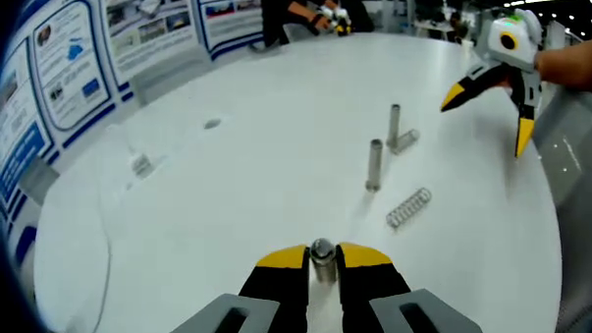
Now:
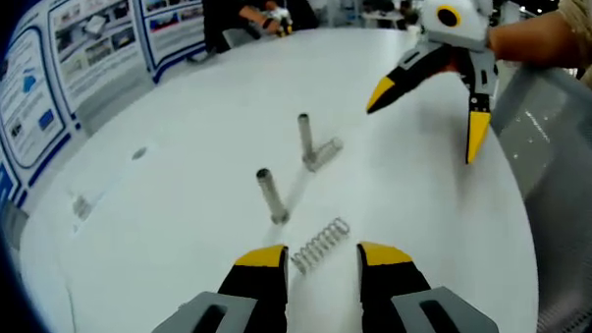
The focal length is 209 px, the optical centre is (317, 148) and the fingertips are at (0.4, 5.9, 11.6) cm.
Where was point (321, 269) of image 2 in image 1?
[407, 229]
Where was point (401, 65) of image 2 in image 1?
[469, 75]
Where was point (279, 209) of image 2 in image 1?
[375, 178]
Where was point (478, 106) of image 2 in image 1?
[526, 115]
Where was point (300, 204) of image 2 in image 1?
[388, 179]
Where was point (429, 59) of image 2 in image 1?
[490, 74]
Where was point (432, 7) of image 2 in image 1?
[496, 32]
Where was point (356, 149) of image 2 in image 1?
[429, 141]
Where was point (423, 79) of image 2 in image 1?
[483, 89]
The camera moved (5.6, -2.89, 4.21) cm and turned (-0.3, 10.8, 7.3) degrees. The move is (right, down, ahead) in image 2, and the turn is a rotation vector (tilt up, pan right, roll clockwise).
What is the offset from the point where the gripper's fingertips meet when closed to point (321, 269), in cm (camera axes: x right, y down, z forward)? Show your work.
In image 1: (407, 229)
Lens distortion: too large to triangulate
Depth: about 14.0 cm
Right of the camera: about 0.3 cm
Down from the camera: about 9.2 cm
From the fingertips = (right, down, depth) - fingertips = (0.3, 9.2, 14.0) - (0.4, 5.9, 11.6) = (-0.1, 3.3, 2.4) cm
Would the fingertips close on that exact spot? no
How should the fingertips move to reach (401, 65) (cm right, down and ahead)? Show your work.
In image 1: (469, 75)
Lens distortion: too large to triangulate
Depth: about 22.1 cm
Right of the camera: about 9.9 cm
Down from the camera: about -9.9 cm
From the fingertips = (right, down, depth) - fingertips = (9.9, -9.9, 22.1) - (0.4, 5.9, 11.6) = (9.5, -15.8, 10.5) cm
Would the fingertips close on that exact spot? no
